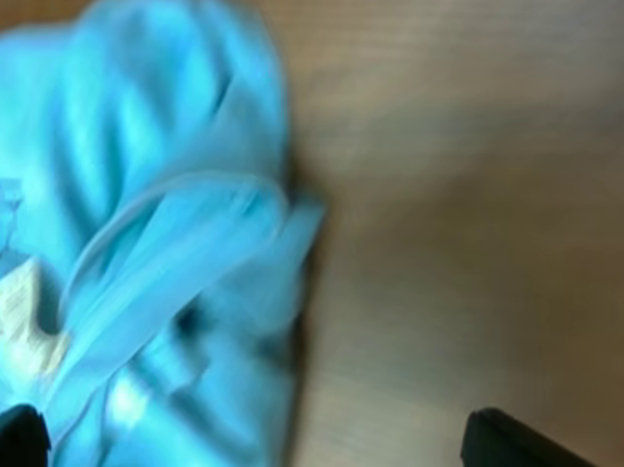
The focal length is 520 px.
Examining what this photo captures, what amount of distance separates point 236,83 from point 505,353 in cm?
13.2

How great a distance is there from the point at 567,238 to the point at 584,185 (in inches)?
0.67

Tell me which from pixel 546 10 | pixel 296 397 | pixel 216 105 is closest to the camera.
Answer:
pixel 546 10

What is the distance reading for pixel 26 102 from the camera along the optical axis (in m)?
0.179

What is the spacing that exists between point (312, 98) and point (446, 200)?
0.057m

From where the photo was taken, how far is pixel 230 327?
0.569 feet

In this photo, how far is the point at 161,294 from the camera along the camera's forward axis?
168 mm

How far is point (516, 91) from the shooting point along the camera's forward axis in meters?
0.165

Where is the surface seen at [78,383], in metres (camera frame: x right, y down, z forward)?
(-0.086, 0.055, 0.181)

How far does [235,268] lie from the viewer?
16.9 centimetres

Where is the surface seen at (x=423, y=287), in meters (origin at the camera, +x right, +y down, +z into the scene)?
(0.039, 0.019, 0.188)

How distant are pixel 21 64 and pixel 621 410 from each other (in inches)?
9.44

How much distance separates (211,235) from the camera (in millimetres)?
172

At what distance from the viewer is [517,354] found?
0.185 m

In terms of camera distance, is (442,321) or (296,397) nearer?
(442,321)

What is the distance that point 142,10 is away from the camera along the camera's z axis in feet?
0.594

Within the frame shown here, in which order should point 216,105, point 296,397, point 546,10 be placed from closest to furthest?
1. point 546,10
2. point 216,105
3. point 296,397

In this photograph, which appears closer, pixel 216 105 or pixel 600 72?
pixel 600 72

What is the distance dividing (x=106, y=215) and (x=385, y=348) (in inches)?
4.53

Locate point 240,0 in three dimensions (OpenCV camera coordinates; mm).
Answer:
(-26, -82, 181)

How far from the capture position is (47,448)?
0.091 m

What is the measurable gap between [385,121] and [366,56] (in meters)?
0.022

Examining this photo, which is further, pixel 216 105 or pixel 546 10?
pixel 216 105
